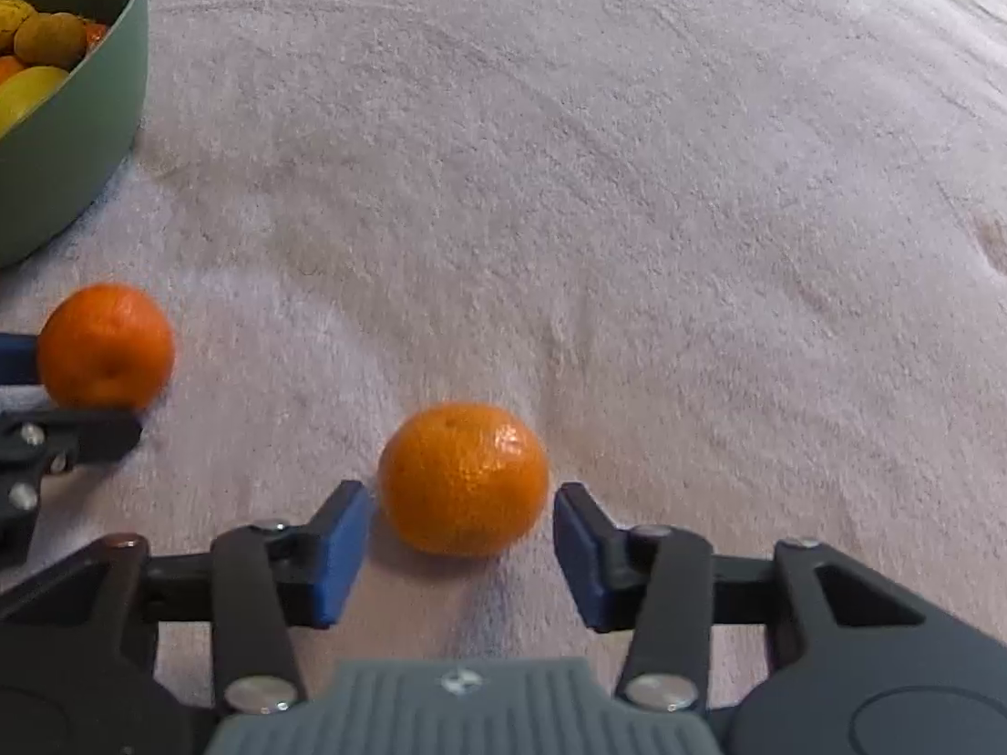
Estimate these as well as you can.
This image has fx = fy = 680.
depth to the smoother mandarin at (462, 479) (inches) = 6.2
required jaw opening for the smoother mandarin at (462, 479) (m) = 0.044
